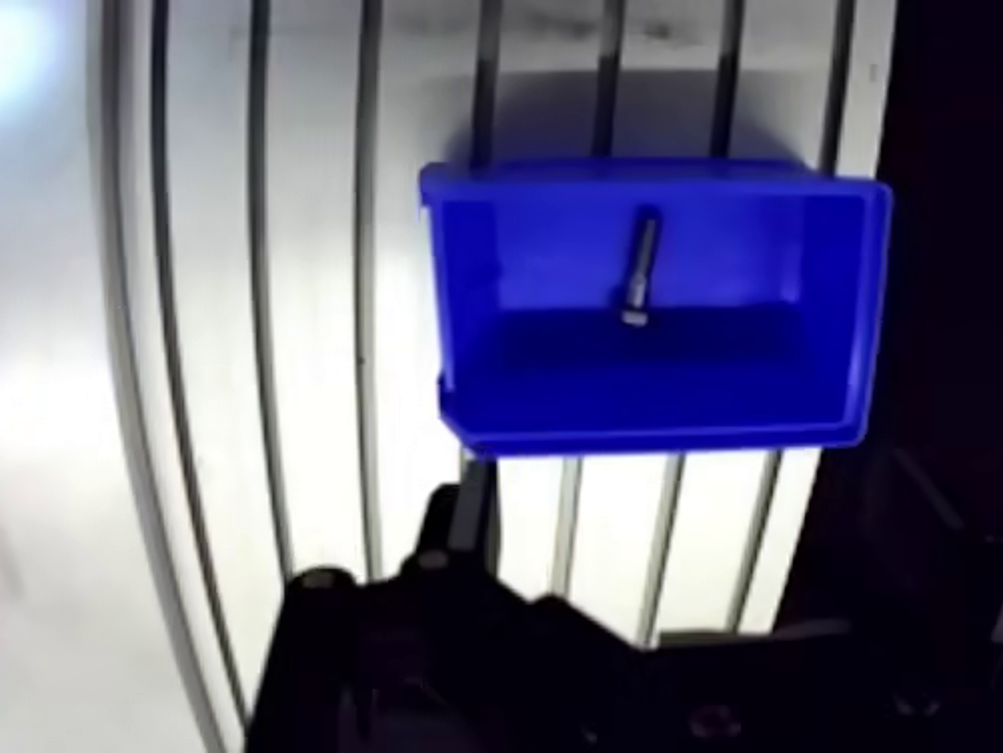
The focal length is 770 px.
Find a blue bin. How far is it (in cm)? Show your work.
Location: (741, 373)
Opposite edges: (438, 310), (880, 299)
Apparent span = √((880 − 438)² + (310 − 299)²) = 442 px
Physical span ≈ 17.1 cm
Distance = focal length × physical span ÷ apparent span = 770 × 17.1 ÷ 442 = 29.8 cm
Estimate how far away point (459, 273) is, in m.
0.30
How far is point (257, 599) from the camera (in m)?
0.41
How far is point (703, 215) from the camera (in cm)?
31.9
